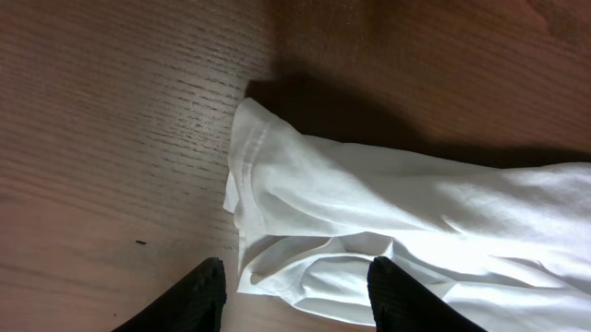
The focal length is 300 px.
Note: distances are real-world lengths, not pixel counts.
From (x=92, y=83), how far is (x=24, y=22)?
34mm

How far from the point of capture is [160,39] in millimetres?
137

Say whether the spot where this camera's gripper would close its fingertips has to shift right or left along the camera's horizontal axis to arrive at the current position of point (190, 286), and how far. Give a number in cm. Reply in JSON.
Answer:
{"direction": "left", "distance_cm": 2.5}

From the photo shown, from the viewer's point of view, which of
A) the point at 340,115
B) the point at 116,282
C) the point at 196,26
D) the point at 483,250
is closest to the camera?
the point at 196,26

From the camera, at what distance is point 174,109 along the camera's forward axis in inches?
6.11

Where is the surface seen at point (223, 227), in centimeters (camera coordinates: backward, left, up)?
(-19.8, 4.9, -4.0)

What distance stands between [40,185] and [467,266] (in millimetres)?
281

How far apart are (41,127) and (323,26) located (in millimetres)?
155

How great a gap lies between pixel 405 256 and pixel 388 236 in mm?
34

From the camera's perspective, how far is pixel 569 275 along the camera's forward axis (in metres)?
0.221

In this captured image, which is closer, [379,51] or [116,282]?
[379,51]

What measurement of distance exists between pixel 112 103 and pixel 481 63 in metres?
0.189

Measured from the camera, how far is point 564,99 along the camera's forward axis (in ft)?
0.534

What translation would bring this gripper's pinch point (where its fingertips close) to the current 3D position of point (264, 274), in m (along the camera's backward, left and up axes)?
(-0.093, 0.020, -0.034)

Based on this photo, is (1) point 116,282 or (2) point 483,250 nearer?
(2) point 483,250

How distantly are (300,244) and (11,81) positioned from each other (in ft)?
0.558

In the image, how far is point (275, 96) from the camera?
15.4 cm

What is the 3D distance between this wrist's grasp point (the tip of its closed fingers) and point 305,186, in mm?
51

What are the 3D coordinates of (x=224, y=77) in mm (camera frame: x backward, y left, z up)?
(-148, 36, 44)

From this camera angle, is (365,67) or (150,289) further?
(150,289)

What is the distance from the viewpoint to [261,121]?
137 millimetres

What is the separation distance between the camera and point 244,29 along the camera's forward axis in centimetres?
13.7

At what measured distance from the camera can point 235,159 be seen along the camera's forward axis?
5.64 inches

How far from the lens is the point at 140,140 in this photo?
0.536ft

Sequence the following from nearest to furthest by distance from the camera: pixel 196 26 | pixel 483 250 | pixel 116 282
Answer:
pixel 196 26, pixel 483 250, pixel 116 282

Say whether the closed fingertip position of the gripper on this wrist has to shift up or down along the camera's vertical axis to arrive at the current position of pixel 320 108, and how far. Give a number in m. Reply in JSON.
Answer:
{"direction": "up", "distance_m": 0.065}

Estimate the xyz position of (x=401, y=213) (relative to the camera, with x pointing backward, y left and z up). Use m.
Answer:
(-0.149, -0.052, -0.023)
